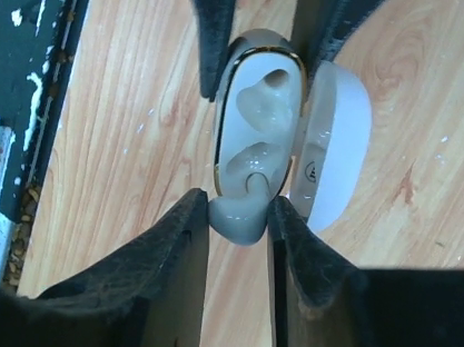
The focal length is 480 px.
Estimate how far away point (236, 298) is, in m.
0.307
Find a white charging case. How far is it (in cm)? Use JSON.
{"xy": [283, 126], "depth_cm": 13.6}
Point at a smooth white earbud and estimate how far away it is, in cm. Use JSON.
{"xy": [236, 212], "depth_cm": 13.6}
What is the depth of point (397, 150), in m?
0.277
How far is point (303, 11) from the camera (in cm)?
13.9
